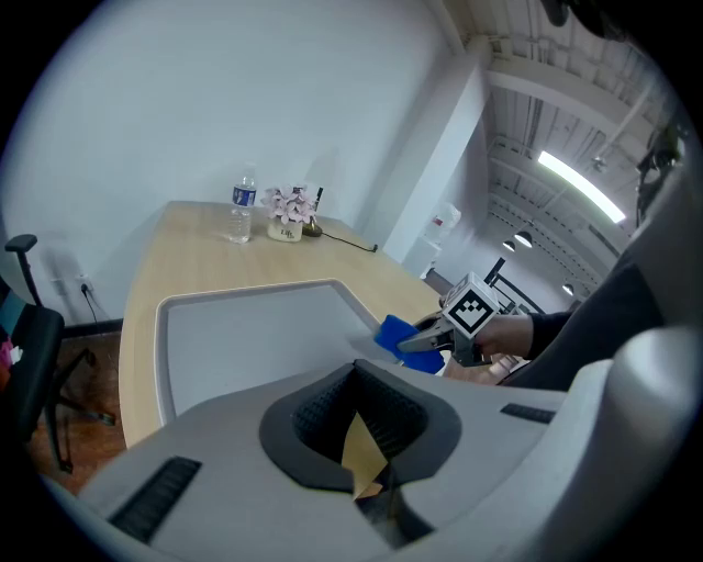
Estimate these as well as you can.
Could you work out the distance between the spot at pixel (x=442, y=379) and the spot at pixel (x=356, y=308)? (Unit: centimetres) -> ~32.2 centimeters.
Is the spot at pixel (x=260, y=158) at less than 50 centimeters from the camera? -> No.
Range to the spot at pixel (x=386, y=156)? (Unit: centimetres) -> ~104.0 centimeters.
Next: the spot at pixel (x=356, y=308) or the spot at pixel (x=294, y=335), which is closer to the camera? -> The spot at pixel (x=294, y=335).
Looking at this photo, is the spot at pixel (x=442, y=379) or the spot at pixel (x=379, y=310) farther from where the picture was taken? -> The spot at pixel (x=379, y=310).
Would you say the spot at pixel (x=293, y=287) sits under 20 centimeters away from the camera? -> No.
